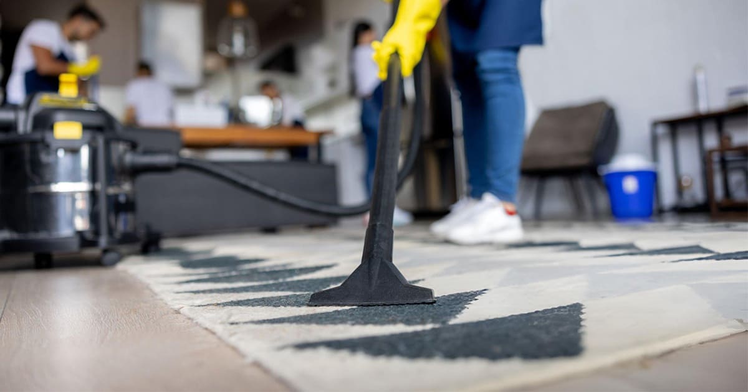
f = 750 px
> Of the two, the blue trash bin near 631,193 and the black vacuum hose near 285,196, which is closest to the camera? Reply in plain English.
Of the blue trash bin near 631,193 and the black vacuum hose near 285,196, nearest the camera position is the black vacuum hose.
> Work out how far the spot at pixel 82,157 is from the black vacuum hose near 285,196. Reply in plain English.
The black vacuum hose near 285,196 lies at a distance from the spot at pixel 82,157 of about 67 centimeters.
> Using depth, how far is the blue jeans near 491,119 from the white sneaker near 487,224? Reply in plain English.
The white sneaker near 487,224 lies at a distance from the blue jeans near 491,119 of about 35 centimeters.
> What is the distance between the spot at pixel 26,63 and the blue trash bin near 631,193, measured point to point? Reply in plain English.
The estimated distance from the blue trash bin near 631,193 to the spot at pixel 26,63 is 309 centimeters.
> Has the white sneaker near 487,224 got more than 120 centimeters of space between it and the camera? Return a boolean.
True
